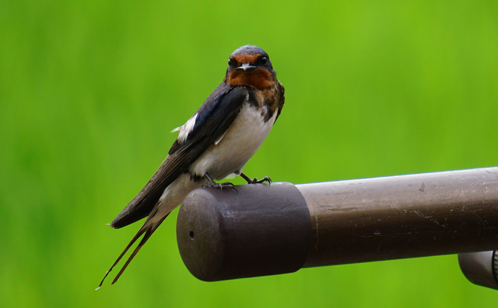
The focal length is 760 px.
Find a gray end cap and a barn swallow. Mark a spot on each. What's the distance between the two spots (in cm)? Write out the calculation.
Gray end cap: at (244, 231), depth ≈ 33.6 cm
Barn swallow: at (211, 142), depth ≈ 44.4 cm
Offset across the image ≈ 4.5 cm
Depth offset = 44.4 - 33.6 = 10.8 cm
Total distance = sqrt(offset across the image^2 + depth offset^2) = sqrt(4.5^2 + 10.8^2) = 11.7 cm
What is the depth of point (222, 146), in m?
0.44
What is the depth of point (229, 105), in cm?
43.6
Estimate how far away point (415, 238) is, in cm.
34.7
